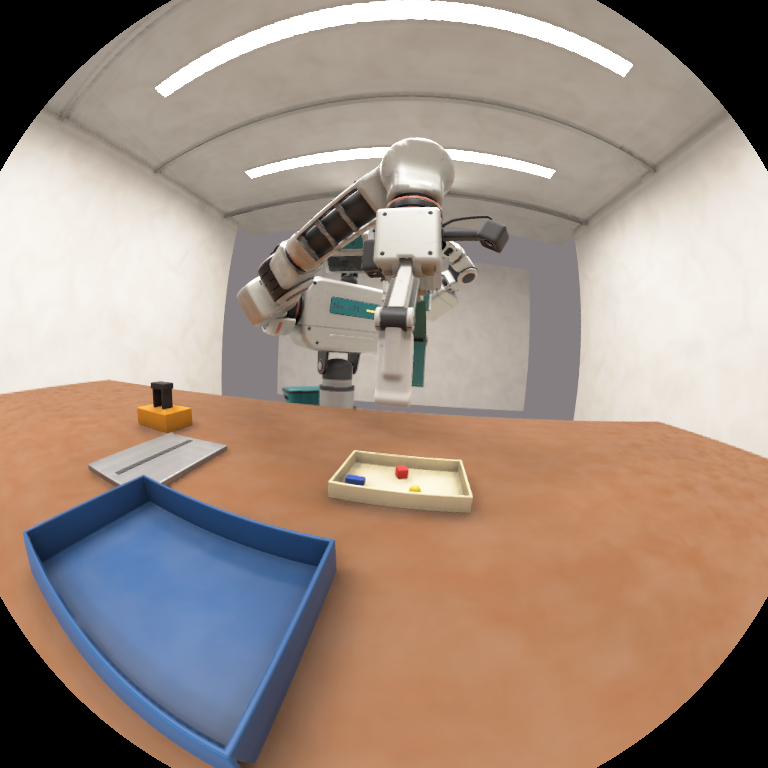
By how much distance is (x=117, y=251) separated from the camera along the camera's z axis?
1.514 m

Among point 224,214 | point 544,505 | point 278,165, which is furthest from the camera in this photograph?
point 224,214

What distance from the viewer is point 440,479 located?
0.273 metres

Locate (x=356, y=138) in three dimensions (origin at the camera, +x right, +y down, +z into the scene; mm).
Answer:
(-279, -2487, 1851)

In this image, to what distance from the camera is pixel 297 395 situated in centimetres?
110.3

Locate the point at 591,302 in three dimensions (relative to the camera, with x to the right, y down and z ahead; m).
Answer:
(2.920, -1.147, 2.796)

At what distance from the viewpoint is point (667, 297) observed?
4.566ft

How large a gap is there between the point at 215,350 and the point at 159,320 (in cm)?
124.3

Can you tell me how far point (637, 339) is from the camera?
6.320ft

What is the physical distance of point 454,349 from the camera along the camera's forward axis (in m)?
5.459

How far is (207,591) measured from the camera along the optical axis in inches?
3.56

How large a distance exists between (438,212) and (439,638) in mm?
303

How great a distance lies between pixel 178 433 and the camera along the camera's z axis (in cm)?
33.3

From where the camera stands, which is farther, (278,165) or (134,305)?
(278,165)

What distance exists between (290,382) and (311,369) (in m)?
0.625

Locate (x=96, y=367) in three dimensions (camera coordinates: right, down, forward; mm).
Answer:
(-2918, -167, 1530)

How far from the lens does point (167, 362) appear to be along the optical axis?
261.1cm

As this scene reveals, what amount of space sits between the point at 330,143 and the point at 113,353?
319.5cm

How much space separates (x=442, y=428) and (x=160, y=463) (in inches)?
18.41

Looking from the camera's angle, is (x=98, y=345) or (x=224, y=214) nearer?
(x=98, y=345)

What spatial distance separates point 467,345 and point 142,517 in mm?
5724

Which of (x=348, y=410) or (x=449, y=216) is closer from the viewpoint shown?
(x=348, y=410)

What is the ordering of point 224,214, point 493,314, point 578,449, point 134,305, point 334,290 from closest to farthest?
point 578,449, point 334,290, point 134,305, point 224,214, point 493,314
